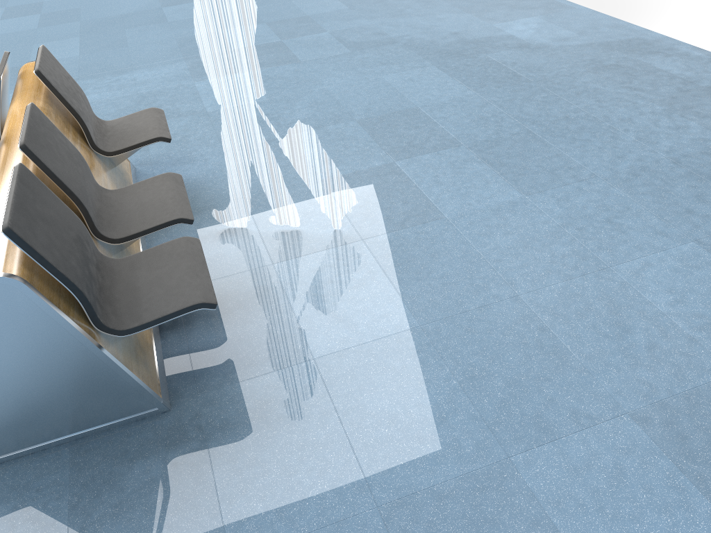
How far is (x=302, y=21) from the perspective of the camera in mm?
6697

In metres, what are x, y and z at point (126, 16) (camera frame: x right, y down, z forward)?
(-2.79, -3.04, 7.48)

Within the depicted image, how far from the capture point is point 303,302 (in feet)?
9.52

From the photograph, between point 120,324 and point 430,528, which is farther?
point 120,324

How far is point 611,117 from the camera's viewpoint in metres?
4.23

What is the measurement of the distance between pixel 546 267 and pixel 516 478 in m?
1.20

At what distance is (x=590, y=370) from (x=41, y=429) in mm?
2104

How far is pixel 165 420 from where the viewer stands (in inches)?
94.3

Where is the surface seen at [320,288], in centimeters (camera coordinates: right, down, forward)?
(-17, 11, 298)

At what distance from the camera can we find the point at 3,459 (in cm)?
229

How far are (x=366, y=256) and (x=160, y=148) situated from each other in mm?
2066

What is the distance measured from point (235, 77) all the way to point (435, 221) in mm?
1278

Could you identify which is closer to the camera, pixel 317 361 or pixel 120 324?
pixel 120 324

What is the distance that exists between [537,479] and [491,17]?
213 inches

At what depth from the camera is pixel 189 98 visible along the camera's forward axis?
5.13 m

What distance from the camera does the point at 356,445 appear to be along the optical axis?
2234mm

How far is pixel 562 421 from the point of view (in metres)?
2.25

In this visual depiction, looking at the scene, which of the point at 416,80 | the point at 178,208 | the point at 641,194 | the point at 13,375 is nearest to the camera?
the point at 13,375

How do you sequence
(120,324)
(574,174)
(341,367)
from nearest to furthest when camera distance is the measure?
(120,324) < (341,367) < (574,174)

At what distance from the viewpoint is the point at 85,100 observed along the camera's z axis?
365cm

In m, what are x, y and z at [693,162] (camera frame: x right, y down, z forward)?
(2.01, -0.62, 3.65)

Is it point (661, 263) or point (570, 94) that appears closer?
point (661, 263)

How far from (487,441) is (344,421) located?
0.53 m
